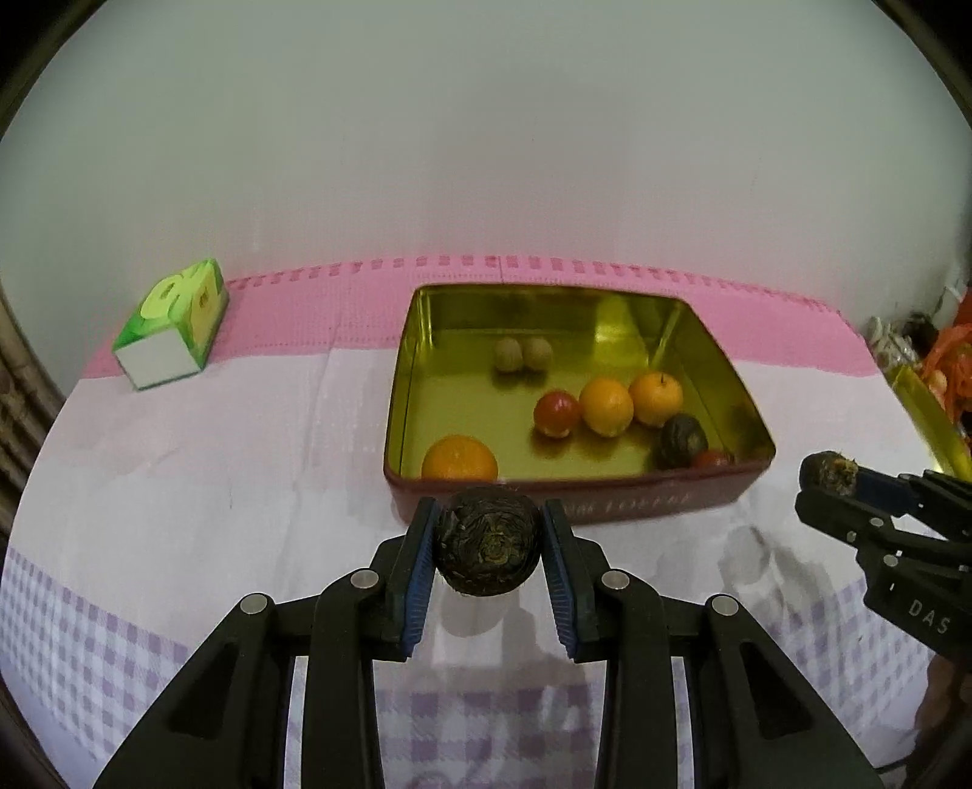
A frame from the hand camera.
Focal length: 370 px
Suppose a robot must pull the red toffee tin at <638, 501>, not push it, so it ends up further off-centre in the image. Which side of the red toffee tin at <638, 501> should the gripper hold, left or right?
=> Right.
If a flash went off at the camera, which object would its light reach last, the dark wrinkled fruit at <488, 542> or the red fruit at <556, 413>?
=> The red fruit.
